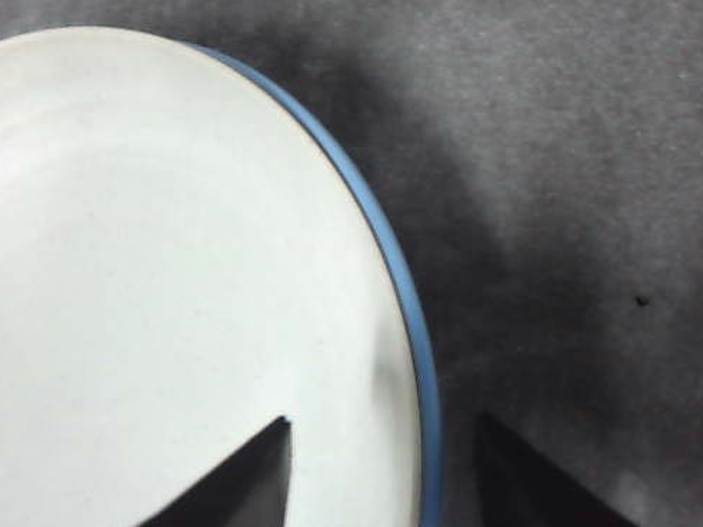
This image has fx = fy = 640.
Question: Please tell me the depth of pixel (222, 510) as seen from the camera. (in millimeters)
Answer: 87 mm

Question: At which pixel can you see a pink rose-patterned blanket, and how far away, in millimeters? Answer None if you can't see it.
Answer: None

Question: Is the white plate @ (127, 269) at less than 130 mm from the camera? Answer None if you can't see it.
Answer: no

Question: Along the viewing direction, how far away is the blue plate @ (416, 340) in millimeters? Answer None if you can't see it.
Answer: 121 mm

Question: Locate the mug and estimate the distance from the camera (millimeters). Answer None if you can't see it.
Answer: None

